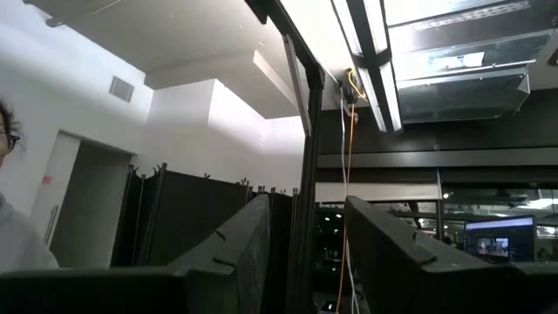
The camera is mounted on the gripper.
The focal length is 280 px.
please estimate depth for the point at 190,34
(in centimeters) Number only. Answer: 318.0
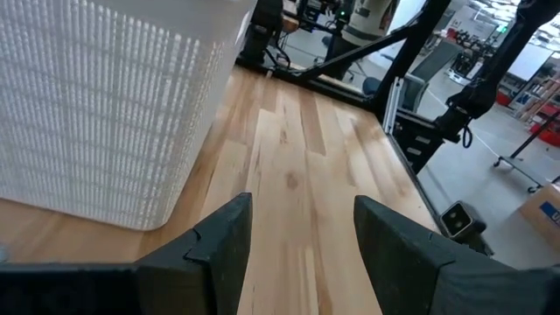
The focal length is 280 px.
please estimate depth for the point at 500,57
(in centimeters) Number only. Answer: 69.7
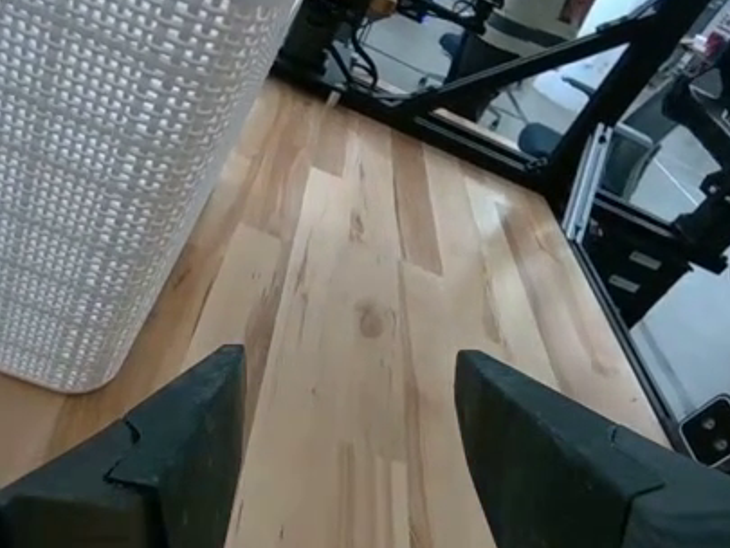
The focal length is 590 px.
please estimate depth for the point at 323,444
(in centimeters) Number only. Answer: 30.5
